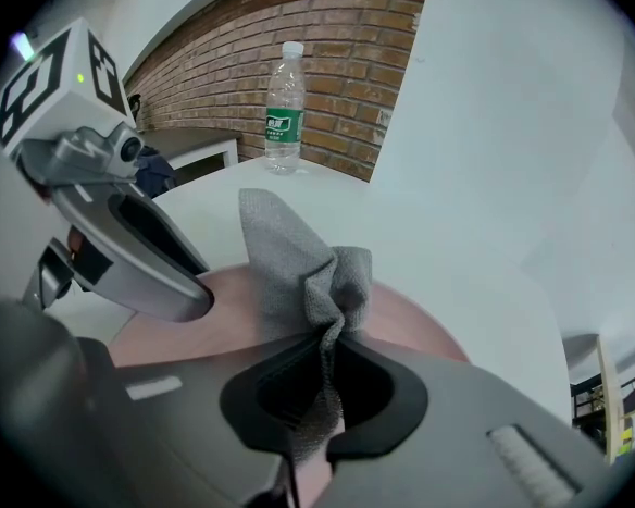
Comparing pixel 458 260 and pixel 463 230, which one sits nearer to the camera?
pixel 458 260

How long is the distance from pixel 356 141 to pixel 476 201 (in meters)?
0.385

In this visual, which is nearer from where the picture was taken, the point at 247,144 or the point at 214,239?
the point at 214,239

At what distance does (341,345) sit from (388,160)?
338 mm

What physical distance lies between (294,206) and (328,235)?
2.94 inches

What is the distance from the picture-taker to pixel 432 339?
102 millimetres

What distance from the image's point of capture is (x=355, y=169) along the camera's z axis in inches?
19.99

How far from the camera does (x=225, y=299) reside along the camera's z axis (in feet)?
0.353

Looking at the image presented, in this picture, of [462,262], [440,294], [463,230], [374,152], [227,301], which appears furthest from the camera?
[374,152]

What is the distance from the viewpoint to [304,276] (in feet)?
0.390

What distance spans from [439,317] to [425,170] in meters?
0.271

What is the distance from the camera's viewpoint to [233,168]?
11.84 inches

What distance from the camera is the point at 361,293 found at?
11.4cm

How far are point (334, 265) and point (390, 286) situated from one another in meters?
0.082

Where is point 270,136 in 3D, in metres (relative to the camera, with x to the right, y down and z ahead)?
(-0.084, -0.201, 0.243)

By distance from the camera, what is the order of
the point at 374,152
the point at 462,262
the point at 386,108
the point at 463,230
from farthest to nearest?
the point at 374,152
the point at 386,108
the point at 463,230
the point at 462,262

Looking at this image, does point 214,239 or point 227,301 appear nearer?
point 227,301

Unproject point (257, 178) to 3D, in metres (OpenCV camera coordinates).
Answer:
(-0.111, -0.136, 0.277)

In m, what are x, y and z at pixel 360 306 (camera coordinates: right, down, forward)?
(0.030, 0.037, 0.112)

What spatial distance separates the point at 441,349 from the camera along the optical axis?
0.096 metres

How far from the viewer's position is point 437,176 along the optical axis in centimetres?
25.3

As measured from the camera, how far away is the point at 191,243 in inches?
6.41

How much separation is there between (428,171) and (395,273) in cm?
23.6
